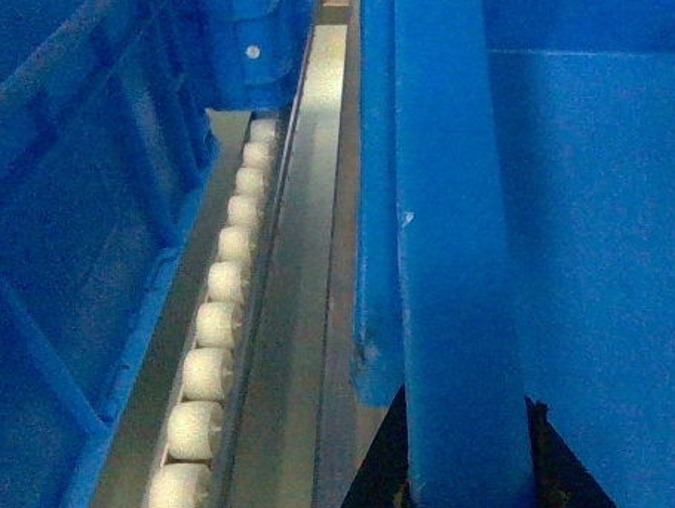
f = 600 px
- What's the depth of the point at <598, 372> in this frame? (in centimetres) A rough figure will do.
- Approx. 23 cm.
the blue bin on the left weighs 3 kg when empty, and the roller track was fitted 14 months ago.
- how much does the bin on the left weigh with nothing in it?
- it weighs 3 kg when empty.
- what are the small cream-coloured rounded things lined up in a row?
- they look like small rollers set in a metal track.
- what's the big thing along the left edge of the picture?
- a blue plastic bin
- How much further from the lens than the point at <488, 205> is the point at <669, 122>? (in centimetres) A rough figure will do.
- Approx. 20 cm.
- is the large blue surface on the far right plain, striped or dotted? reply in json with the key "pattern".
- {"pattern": "plain"}
- What depth would a depth sensor at the camera report for the point at <625, 257>? (in centimetres) A rough figure will do.
- Approx. 26 cm.
- If I'm looking through this camera, how far away is the blue box at <51, 196>? (in centimetres) A rough figure will do.
- Approx. 27 cm.
